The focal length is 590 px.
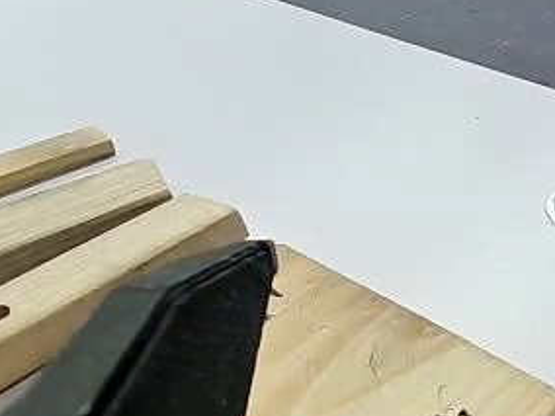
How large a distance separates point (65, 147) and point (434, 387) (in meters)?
0.275

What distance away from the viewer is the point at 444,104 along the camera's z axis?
0.412 meters

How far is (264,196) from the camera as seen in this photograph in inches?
13.60

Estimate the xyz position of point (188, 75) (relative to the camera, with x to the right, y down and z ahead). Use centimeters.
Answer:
(-6.5, -10.2, 48.8)

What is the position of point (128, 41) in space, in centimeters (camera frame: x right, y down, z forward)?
(-12.1, -14.0, 55.2)

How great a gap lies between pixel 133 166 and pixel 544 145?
9.58 inches

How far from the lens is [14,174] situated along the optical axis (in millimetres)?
368

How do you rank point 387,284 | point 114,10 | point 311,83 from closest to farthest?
point 387,284, point 311,83, point 114,10

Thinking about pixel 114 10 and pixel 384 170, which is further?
pixel 114 10

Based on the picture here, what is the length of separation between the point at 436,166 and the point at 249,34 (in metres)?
0.264

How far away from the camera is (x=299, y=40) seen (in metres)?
0.532

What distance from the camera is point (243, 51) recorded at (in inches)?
20.33

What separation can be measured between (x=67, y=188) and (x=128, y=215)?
0.037 metres

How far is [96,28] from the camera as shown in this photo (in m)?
0.582

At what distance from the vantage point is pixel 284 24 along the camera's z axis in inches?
22.30

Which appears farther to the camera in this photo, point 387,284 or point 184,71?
point 184,71

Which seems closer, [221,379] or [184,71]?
[221,379]

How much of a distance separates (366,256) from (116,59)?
0.318 m

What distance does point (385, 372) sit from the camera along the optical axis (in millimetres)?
199

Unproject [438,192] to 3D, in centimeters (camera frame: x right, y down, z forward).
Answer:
(9.1, -0.9, 32.7)

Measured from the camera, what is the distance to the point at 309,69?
0.481 metres

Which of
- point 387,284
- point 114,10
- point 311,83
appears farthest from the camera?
point 114,10
